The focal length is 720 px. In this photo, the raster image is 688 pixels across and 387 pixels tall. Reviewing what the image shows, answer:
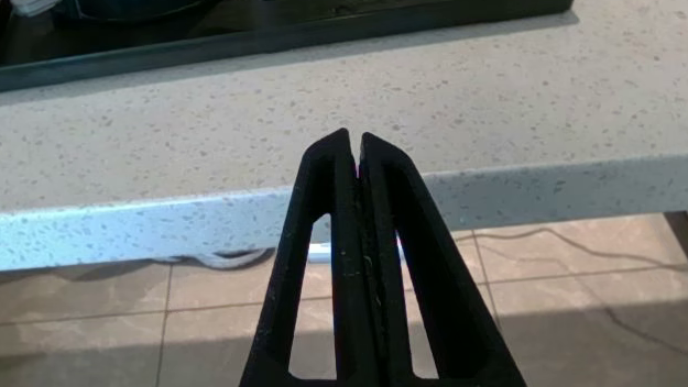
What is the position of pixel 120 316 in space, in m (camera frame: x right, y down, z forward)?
(-0.444, 0.242, 1.409)

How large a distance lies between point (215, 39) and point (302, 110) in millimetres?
77

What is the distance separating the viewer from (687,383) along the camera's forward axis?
1.24m

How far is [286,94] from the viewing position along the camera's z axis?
1.305 ft

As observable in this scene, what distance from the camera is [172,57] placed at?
419 mm

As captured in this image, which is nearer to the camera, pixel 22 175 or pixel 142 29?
pixel 22 175

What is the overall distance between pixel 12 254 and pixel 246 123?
0.454 feet

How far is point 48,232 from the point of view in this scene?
0.35m

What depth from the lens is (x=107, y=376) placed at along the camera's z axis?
1.31 m

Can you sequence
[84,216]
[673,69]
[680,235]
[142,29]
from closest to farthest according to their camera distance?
[84,216], [673,69], [142,29], [680,235]

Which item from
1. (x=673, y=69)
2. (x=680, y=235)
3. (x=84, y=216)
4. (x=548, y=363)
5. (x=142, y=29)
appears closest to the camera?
(x=84, y=216)

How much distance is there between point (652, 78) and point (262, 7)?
0.23 meters

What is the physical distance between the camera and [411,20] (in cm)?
42.7

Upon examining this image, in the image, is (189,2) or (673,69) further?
(189,2)

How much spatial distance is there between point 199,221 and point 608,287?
1.19m

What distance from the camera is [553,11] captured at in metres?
0.44

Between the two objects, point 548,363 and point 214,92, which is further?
point 548,363

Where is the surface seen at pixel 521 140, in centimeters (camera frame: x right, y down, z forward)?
(8.7, -2.7, 35.9)

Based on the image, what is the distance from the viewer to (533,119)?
370 millimetres

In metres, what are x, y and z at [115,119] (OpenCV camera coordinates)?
(-0.126, -0.042, 0.391)

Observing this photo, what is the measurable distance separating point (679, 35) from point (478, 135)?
0.14 metres

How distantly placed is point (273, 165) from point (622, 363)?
1094 mm

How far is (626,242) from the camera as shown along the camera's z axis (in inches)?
57.07
